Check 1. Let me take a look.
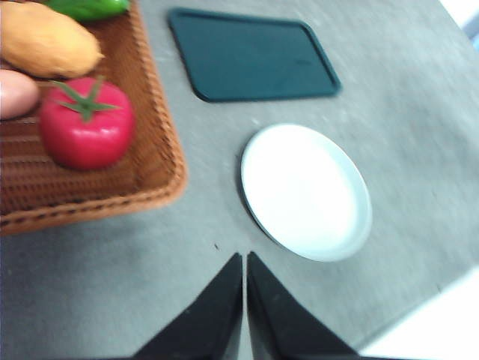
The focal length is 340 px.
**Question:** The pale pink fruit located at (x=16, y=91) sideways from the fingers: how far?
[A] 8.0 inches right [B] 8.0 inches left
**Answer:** B

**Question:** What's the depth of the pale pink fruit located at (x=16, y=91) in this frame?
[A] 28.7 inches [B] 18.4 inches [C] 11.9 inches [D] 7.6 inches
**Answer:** C

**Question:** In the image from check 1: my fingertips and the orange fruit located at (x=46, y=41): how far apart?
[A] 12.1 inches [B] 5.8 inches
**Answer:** A

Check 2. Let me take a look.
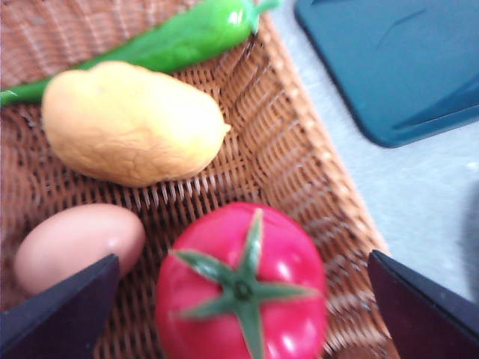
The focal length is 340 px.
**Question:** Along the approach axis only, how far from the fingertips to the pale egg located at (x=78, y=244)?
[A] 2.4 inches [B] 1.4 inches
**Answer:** B

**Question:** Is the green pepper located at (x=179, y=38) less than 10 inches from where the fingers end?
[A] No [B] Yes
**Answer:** B

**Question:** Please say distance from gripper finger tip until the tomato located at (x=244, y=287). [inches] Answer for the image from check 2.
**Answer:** 0.6 inches

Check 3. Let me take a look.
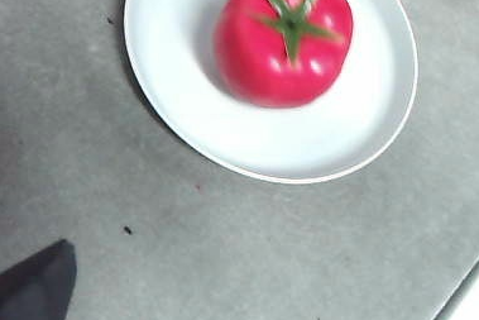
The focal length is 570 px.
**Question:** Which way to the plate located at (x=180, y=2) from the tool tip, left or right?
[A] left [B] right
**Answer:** A

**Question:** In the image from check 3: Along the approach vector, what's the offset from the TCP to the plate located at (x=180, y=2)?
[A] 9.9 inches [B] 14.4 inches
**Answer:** A

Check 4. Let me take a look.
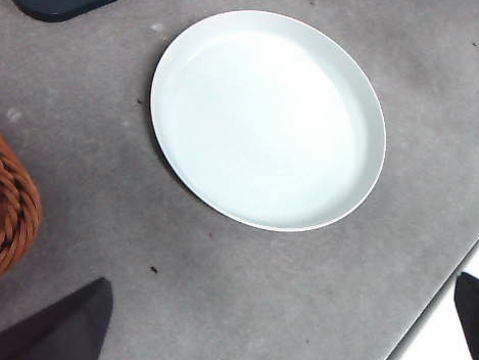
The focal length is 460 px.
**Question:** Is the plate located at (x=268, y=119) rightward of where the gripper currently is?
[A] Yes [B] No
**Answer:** B

